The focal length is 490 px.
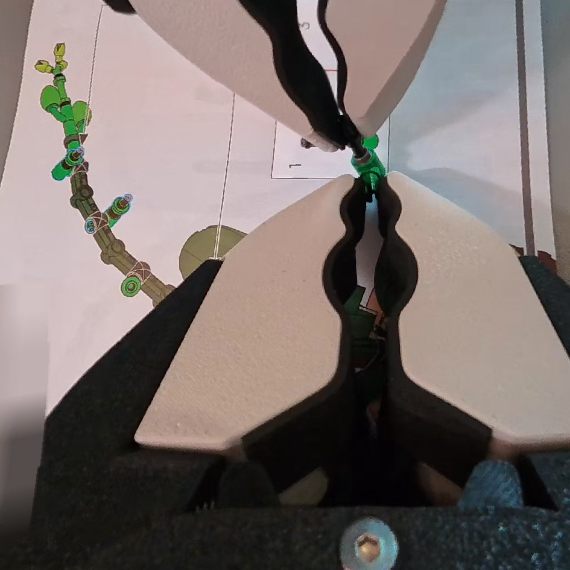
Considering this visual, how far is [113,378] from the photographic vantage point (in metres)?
0.081

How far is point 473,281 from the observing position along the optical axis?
8.5 centimetres

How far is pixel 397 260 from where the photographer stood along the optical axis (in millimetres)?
97

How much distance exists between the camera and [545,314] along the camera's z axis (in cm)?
7.7

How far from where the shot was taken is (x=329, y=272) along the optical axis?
0.304 ft

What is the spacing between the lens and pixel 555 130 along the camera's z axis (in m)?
0.128

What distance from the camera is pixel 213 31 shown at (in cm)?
9.0

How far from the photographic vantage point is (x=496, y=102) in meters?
0.133

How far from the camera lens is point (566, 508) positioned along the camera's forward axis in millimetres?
56
